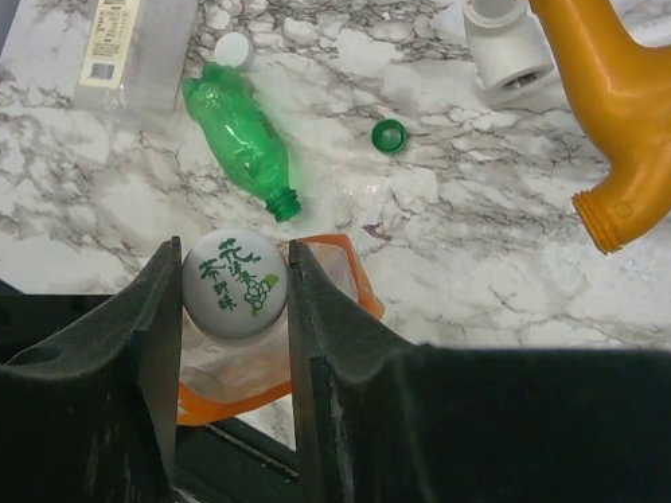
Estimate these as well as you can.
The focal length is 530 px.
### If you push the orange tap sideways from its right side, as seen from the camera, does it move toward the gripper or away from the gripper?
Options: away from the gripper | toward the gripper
toward the gripper

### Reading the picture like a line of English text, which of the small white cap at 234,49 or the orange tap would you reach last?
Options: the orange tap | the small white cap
the orange tap

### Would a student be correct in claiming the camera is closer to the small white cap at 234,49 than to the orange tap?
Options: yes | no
no

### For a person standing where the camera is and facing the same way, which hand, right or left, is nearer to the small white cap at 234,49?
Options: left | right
left

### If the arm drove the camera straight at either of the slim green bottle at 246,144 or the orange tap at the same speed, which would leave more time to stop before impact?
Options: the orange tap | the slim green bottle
the slim green bottle

